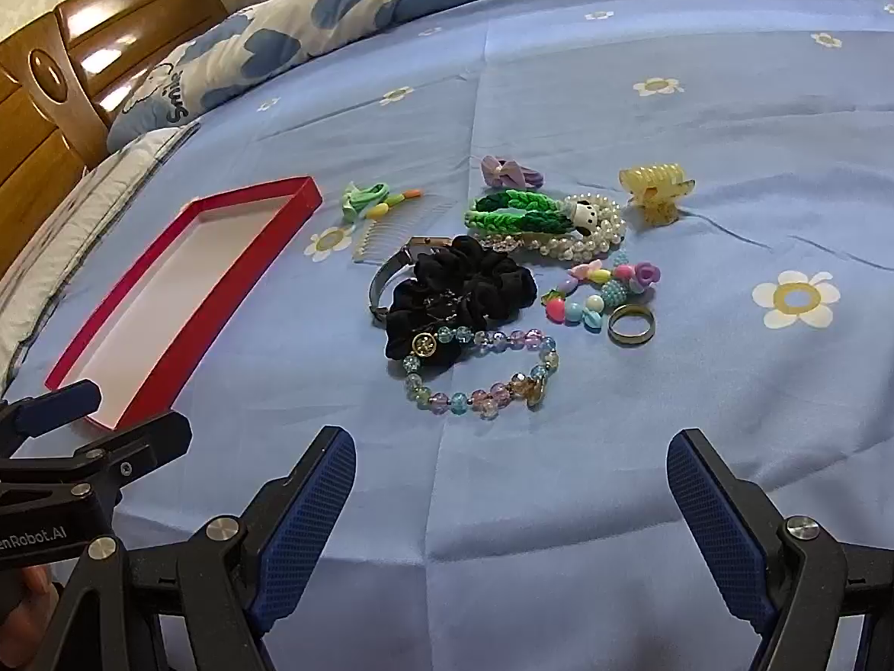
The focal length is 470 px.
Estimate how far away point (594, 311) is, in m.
0.236
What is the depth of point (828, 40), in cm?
45.1
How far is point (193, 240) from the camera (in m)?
0.445
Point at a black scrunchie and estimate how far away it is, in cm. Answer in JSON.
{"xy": [469, 287], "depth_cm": 25.0}
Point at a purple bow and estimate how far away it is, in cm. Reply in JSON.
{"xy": [504, 173], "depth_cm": 32.8}
